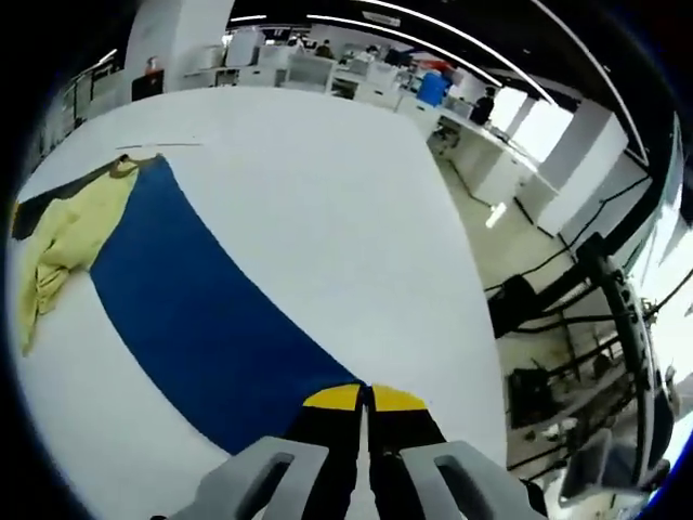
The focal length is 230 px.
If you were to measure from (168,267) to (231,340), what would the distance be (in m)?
0.09

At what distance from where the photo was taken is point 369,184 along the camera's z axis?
1.001 ft

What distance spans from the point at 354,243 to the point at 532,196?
12.360 feet

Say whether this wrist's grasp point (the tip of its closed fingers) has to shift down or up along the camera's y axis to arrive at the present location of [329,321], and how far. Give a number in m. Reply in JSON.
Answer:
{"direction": "up", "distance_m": 0.023}

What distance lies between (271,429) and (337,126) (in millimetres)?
540

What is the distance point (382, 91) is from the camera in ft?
4.98

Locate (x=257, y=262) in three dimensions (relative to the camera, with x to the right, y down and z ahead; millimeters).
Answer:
(-87, -13, 181)

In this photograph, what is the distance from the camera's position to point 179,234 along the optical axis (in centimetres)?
16.2

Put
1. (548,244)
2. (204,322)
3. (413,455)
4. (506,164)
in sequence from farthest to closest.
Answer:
(548,244) > (506,164) > (204,322) > (413,455)

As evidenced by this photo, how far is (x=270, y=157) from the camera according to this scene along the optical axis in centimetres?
28.3

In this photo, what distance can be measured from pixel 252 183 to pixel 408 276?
0.21 m

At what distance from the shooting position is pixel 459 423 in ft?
0.48

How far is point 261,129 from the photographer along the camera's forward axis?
34.0cm

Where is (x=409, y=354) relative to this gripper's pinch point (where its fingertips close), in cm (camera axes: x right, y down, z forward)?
(2.9, 0.6, 4.6)

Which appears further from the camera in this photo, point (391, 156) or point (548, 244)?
point (548, 244)

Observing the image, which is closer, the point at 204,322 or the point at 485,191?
the point at 204,322

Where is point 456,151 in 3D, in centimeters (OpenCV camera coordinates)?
(141.8, -185.8, 276.8)

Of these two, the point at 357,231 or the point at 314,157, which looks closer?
the point at 357,231

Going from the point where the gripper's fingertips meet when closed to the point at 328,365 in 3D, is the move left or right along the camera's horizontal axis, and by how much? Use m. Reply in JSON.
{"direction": "left", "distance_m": 0.031}

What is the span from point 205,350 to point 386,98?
7.267 ft

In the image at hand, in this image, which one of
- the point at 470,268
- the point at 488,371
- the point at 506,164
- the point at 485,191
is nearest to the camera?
the point at 488,371

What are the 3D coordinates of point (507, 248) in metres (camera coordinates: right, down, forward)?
(1.525, -0.306, 2.003)

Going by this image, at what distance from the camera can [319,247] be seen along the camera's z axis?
21.1 cm

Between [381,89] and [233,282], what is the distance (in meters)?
2.16

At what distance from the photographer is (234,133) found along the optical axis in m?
0.31

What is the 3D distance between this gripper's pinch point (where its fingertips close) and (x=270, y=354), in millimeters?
69

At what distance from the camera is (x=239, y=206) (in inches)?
8.36
